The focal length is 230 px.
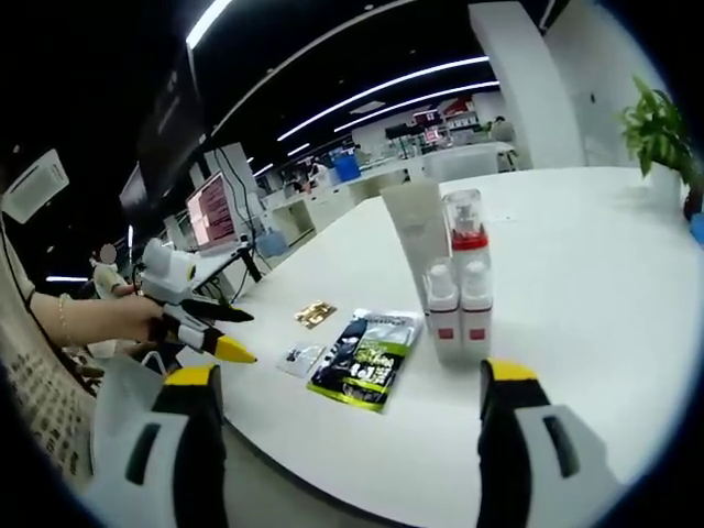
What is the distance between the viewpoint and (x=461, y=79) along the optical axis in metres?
3.734

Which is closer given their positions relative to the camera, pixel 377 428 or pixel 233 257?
pixel 377 428

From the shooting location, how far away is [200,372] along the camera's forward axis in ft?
0.268

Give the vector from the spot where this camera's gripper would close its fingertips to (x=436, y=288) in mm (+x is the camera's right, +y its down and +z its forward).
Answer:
(63, -33, 61)

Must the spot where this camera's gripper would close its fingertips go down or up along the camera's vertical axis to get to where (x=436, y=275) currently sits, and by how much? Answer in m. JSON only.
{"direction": "up", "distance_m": 0.045}

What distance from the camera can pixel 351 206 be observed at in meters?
2.792

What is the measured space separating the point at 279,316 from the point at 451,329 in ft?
1.200

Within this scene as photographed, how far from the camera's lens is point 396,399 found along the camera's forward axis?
21.0 cm

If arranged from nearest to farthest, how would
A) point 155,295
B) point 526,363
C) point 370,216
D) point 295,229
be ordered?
point 526,363 < point 155,295 < point 370,216 < point 295,229

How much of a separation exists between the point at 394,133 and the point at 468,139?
6.549ft

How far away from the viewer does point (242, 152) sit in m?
4.343

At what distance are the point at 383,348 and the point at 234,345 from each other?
7.24 inches

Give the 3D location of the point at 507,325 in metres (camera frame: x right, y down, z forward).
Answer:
(0.194, 0.076, 0.229)

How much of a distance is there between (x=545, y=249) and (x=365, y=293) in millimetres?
355

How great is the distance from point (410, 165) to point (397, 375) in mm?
2474

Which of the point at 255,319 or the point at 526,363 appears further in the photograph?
the point at 255,319

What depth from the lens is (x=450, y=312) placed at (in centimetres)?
18.9

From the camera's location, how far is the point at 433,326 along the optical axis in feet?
0.683

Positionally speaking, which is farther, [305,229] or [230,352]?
[305,229]

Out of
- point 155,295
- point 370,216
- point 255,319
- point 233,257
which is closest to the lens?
point 155,295

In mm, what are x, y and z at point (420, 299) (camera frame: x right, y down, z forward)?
(83, 43, 262)

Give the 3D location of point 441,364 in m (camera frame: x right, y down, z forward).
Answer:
(0.103, 0.114, 0.228)

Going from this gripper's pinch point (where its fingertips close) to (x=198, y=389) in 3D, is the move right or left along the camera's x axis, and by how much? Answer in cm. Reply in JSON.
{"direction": "left", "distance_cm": 7.4}

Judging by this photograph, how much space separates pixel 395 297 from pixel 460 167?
3.355 ft

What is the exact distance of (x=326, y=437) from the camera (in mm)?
192

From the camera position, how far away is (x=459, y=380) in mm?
200

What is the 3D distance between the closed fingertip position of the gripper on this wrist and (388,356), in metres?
0.152
